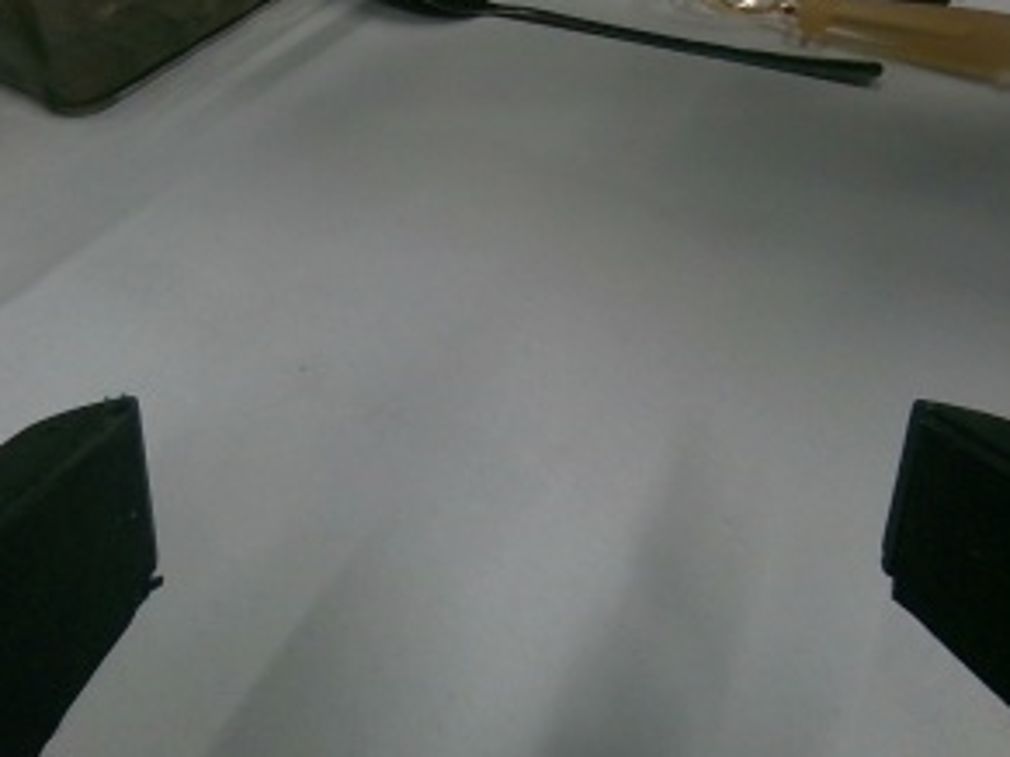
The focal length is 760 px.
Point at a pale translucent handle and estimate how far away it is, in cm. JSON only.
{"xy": [973, 43], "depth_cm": 25.5}
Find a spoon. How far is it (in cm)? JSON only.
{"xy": [459, 1], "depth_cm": 25.0}
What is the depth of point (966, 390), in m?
0.174
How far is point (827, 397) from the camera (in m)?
0.168
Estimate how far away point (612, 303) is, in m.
0.180
